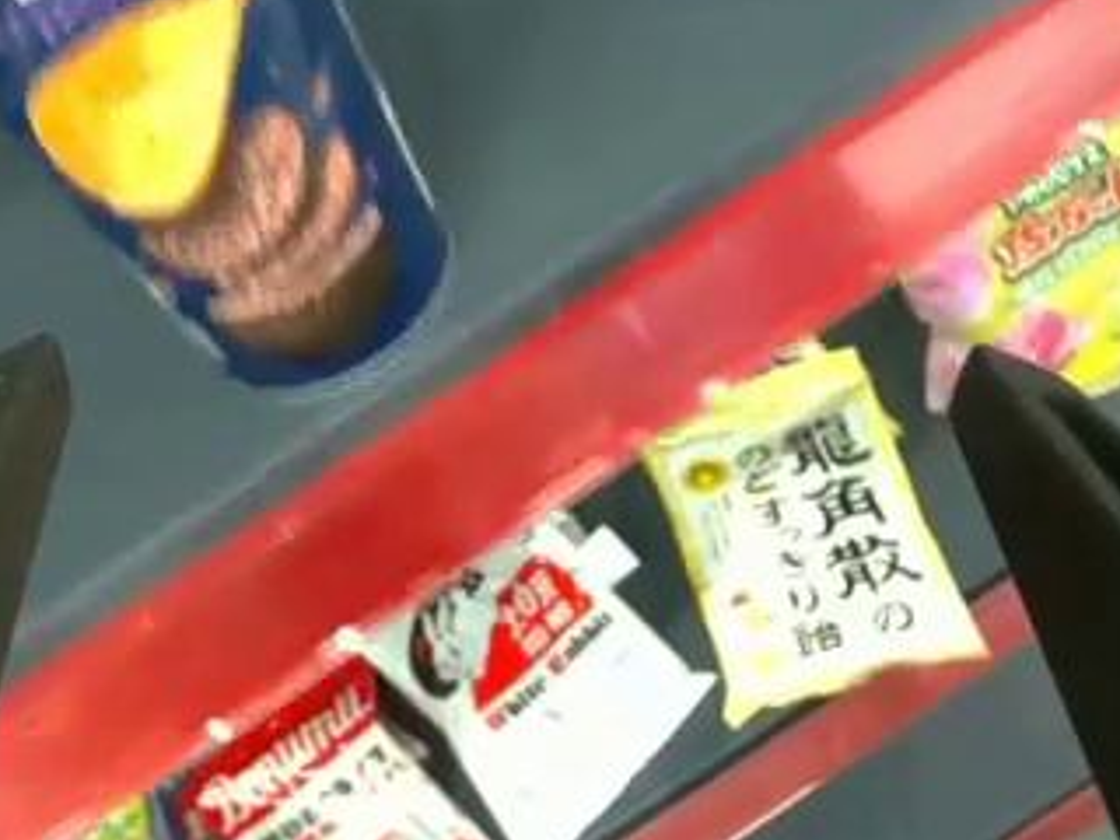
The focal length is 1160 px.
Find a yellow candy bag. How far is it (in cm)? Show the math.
Pixel: (778, 477)
Edge pixels: (686, 568), (913, 497)
Apparent size = sqrt((913 - 686)^2 + (568 - 497)^2) = 238 px
Actual size ≈ 12.5 cm
Depth = focal length * actual size / apparent size = 1160 * 12.5 / 238 = 60.9 cm
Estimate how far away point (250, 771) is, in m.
0.642
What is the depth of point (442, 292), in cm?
26.4
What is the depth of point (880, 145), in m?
0.263
